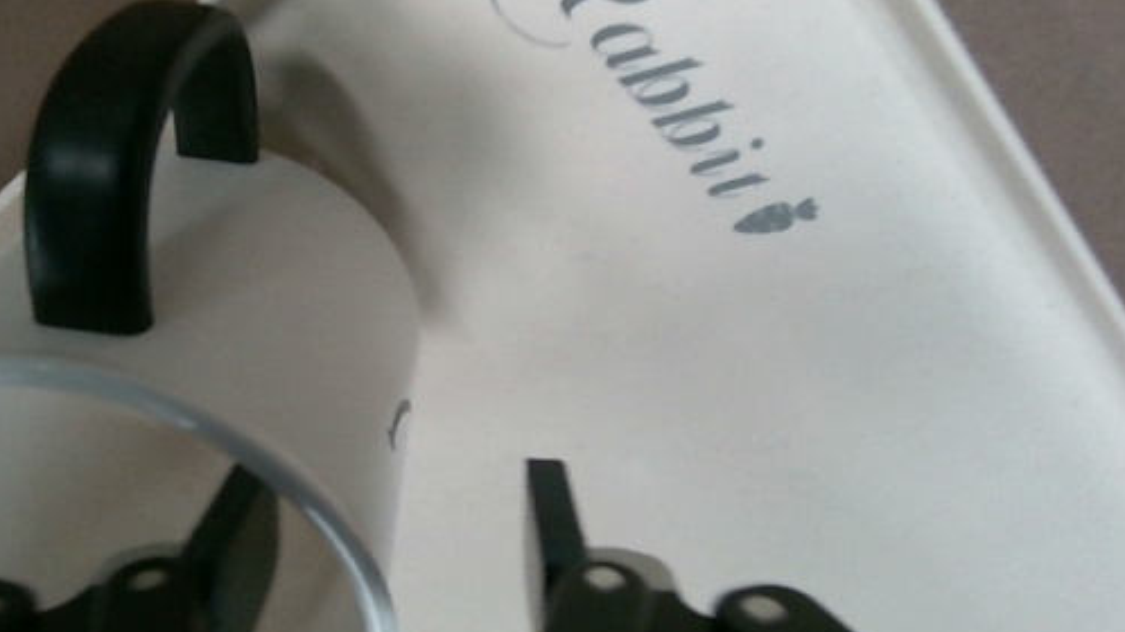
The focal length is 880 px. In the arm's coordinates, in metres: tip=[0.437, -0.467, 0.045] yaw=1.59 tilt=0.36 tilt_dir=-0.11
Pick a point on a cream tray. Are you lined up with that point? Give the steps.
Cream tray: at (807, 335)
Spot straight below the gripper: (397, 536)
Error right in the image: about 0.089 m
Error up in the image: about 0.012 m
Image right, in the arm's axes = (cos(yaw), sin(yaw)) = (cos(1.59), sin(1.59)) = (-0.019, 1.000)
Image up, in the arm's axes = (-sin(yaw), cos(yaw)) = (-1.000, -0.019)
Move = error right * image right + error up * image up = 0.089 * (-0.019, 1.000) + 0.012 * (-1.000, -0.019) = (-0.014, 0.089) m
Goal = tip + move = (0.437, -0.467) + (-0.014, 0.089) = (0.423, -0.378) m
Distance to move = sqrt((-0.014)^2 + 0.089^2) = 0.090 m
Lined up (within 0.02 m)? 0.090 >= 0.02, so no
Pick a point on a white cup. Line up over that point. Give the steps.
White cup: at (267, 310)
Spot straight below the gripper: (397, 536)
Error right in the image: about -0.017 m
Error up in the image: about 0.055 m
Image right, in the arm's axes = (cos(yaw), sin(yaw)) = (cos(1.59), sin(1.59)) = (-0.019, 1.000)
Image up, in the arm's axes = (-sin(yaw), cos(yaw)) = (-1.000, -0.019)
Move = error right * image right + error up * image up = -0.017 * (-0.019, 1.000) + 0.055 * (-1.000, -0.019) = (-0.055, -0.018) m
Goal = tip + move = (0.437, -0.467) + (-0.055, -0.018) = (0.382, -0.485) m
Distance to move = sqrt((-0.055)^2 + (-0.018)^2) = 0.058 m
Lined up before the move (within 0.02 m)? 0.058 >= 0.02, so no
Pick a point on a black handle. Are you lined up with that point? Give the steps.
Black handle: at (132, 174)
Spot straight below the gripper: (397, 536)
Error right in the image: about -0.028 m
Error up in the image: about 0.084 m
Image right, in the arm's axes = (cos(yaw), sin(yaw)) = (cos(1.59), sin(1.59)) = (-0.019, 1.000)
Image up, in the arm's axes = (-sin(yaw), cos(yaw)) = (-1.000, -0.019)
Move = error right * image right + error up * image up = -0.028 * (-0.019, 1.000) + 0.084 * (-1.000, -0.019) = (-0.083, -0.030) m
Goal = tip + move = (0.437, -0.467) + (-0.083, -0.030) = (0.354, -0.497) m
Distance to move = sqrt((-0.083)^2 + (-0.030)^2) = 0.088 m
Lined up (within 0.02 m)? 0.088 >= 0.02, so no
